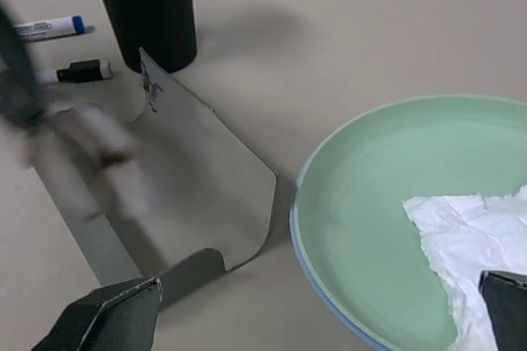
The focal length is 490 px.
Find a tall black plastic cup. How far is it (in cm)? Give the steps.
Pixel: (143, 0)
Endpoints: (106, 10), (192, 3)
Size in pixels = √((192 − 106)² + (10 − 3)²) = 86 px
Physical size ≈ 6.3 cm
Distance from the camera = focal length × physical size ÷ size in pixels = 490 × 6.3 ÷ 86 = 35.9 cm
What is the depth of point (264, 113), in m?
0.35
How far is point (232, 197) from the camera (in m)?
0.30
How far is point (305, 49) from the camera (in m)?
0.40
